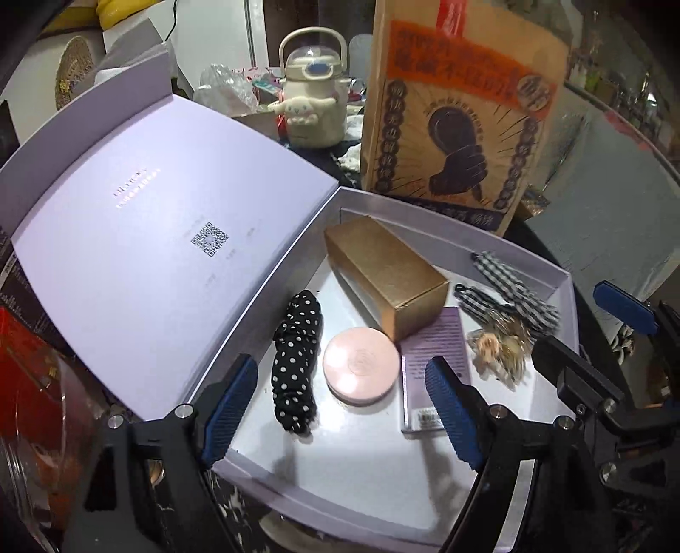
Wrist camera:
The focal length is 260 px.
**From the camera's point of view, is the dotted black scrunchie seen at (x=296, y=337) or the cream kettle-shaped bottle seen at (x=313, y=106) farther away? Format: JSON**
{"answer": "cream kettle-shaped bottle"}

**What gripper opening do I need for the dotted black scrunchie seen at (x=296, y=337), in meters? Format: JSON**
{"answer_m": 0.025}

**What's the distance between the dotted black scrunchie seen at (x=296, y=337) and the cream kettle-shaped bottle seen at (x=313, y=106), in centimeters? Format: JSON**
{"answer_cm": 29.1}

